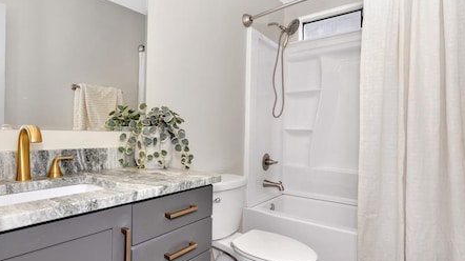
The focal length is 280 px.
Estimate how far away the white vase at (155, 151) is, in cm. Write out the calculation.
Edges: (156, 128), (156, 168)
Actual span ≈ 20.5 cm
Span in the image = 168 − 128 = 40 px
Distance from the camera = focal length × actual span ÷ span in the image = 280 × 20.5 ÷ 40 = 143.5 cm
